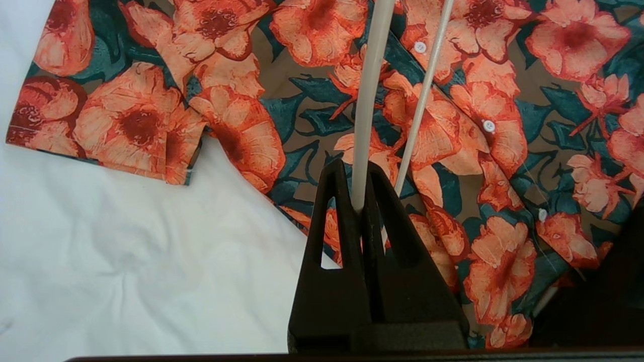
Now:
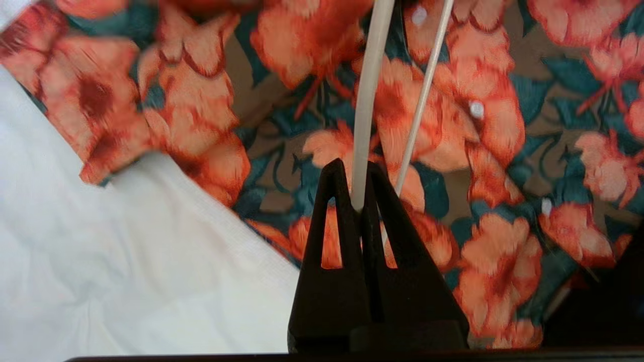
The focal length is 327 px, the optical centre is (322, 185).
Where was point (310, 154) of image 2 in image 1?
[340, 152]
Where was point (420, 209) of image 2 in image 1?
[440, 206]
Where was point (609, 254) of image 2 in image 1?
[594, 257]
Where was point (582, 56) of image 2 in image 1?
[575, 89]
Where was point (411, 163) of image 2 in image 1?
[432, 165]
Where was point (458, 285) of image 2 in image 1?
[468, 275]
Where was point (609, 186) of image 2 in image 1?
[593, 200]
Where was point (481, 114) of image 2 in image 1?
[492, 131]
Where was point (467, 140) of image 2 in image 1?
[479, 151]
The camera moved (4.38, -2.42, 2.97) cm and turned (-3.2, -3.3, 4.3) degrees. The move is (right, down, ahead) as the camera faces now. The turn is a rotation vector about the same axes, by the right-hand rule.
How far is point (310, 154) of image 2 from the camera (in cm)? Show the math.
Same point in image 1: (340, 152)
Lens distortion: small
Corrected for the turn = (340, 152) rotated by (3.2, 3.3, -4.3) degrees = (356, 131)
Disparity in x = 356 − 310 = 46 px
Pixels from centre = 356 − 322 = 34 px
Depth = (focal length × move right − pixels from centre × move ahead) / disparity = (327 × 4.38 − 34 × 2.97) / 46 = (1432.26 − 100.98) / 46 = 1331.28 / 46 = 28.9 cm
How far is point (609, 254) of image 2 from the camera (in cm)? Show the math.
Same point in image 1: (594, 257)
Lens distortion: small
Corrected for the turn = (594, 257) rotated by (3.2, 3.3, -4.3) degrees = (629, 219)
Disparity in y = 219 − 254 = -35 px
Pixels from centre = 219 − 185 = 34 px
Depth = (focal length × move down − pixels from centre × move ahead) / disparity = (327 × (-2.42) − 34 × 2.97) / (-35) = (-791.34 − 100.98) / (-35) = -892.32 / (-35) = 25.5 cm
